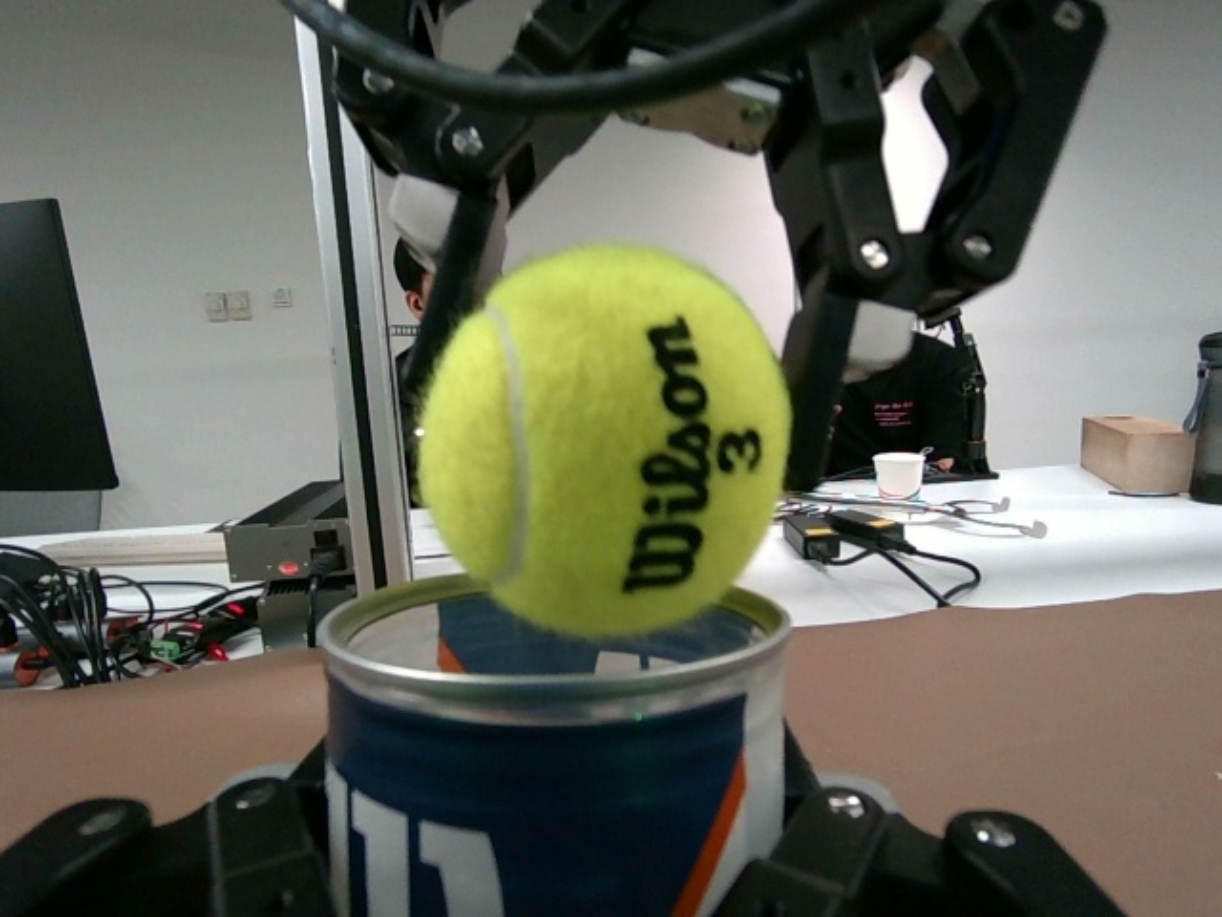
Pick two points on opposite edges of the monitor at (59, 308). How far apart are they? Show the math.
True size ≈ 31.1 cm
Edges: (59, 209), (59, 490)
Size in pixels = 490 − 209 = 281 px
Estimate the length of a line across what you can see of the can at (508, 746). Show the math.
True size ≈ 6.4 cm
Edges: (327, 746), (781, 746)
Size in pixels = 781 − 327 = 454 px
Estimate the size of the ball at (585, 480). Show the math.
True size ≈ 4.8 cm
Edges: (518, 615), (692, 266)
Size in pixels = √((692 − 518)² + (615 − 266)²) = 390 px
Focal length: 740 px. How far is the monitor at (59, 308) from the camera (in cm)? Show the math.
Depth = focal length × true size / size in pixels = 740 × 31.1 / 281 = 81.9 cm
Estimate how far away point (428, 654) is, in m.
0.139
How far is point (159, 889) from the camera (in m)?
0.100
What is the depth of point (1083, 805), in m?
0.394
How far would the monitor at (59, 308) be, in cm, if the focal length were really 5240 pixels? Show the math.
Depth = focal length × true size / size in pixels = 5240 × 31.1 / 281 = 579.9 cm
